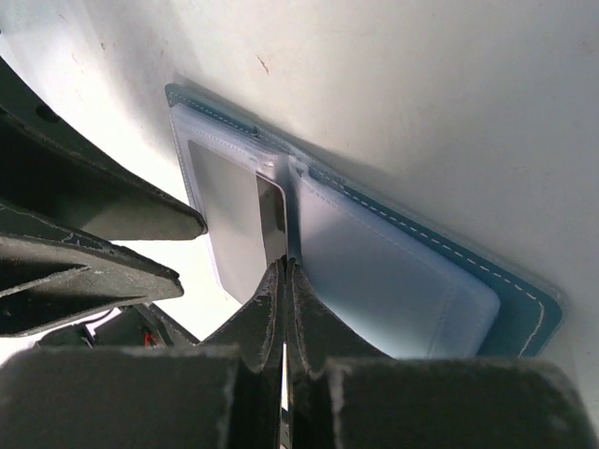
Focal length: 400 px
Input: How far is pixel <429, 247> located from the thin dark sheet near <271, 220>? Don't use digits.
Output: Fifty-nine millimetres
Input: Compared with pixel <292, 86>, is the thin dark sheet near <271, 220> closer to the camera?
Output: No
Input: Which is the more faraway one, pixel <344, 144> or pixel <562, 193>?
Output: Pixel <344, 144>
Input: How much distance separates the camera from pixel <575, 279>? Don't use digits.
Output: Eighty millimetres
Input: Depth reading at pixel <360, 253>? Don't use digits.
Output: One hundred seventeen millimetres
